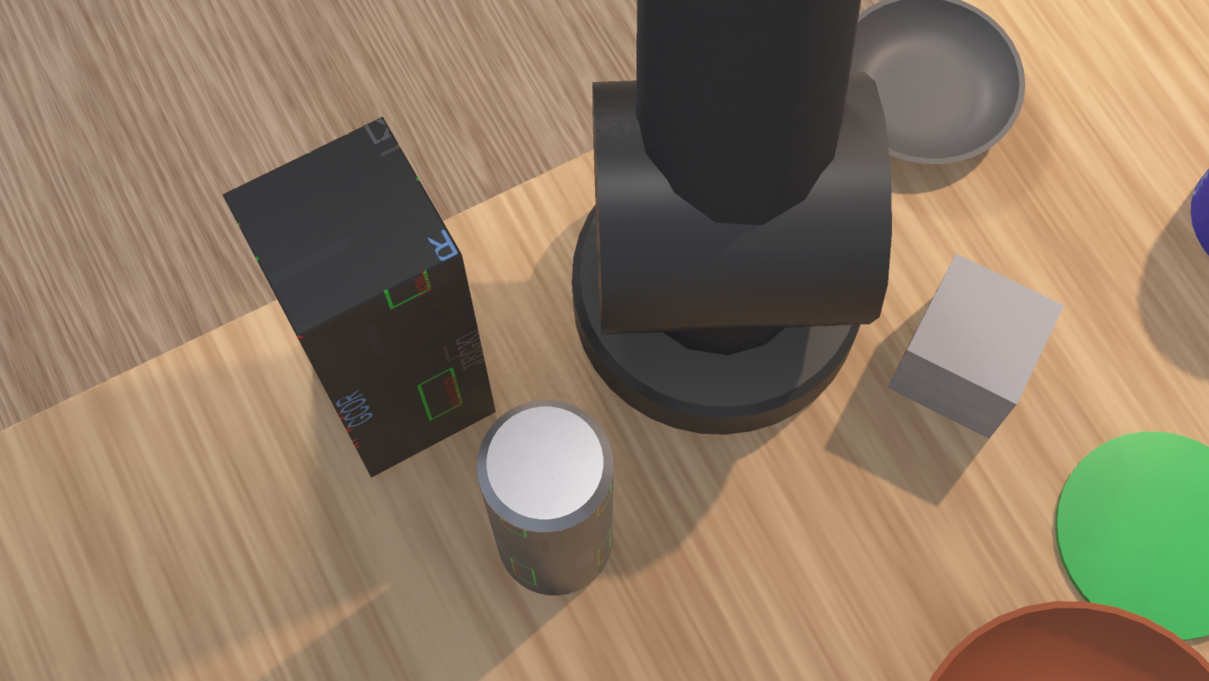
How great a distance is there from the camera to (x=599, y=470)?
60.9cm

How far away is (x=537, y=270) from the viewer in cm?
78.3

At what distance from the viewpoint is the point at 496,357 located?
2.517ft

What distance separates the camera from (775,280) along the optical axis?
24.93 inches

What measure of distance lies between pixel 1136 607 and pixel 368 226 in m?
0.39

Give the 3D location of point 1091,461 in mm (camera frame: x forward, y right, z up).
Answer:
(745, 229, -57)

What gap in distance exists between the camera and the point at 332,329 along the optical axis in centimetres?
57.6

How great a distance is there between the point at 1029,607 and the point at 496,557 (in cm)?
24.0

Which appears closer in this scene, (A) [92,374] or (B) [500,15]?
(A) [92,374]

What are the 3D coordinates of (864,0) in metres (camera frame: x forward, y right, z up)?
(1.628, 0.267, 0.349)

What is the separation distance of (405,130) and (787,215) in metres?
1.00

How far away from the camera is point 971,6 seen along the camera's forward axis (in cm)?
81.1

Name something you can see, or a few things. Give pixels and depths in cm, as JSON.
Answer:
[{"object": "box", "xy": [370, 292], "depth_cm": 57.2}, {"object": "bowl", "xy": [939, 77], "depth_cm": 81.5}]

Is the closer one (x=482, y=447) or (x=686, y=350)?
(x=482, y=447)

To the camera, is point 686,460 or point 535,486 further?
point 686,460

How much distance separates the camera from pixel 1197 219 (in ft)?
2.55

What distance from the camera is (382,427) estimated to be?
27.32 inches

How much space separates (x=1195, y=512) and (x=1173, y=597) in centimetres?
4.2
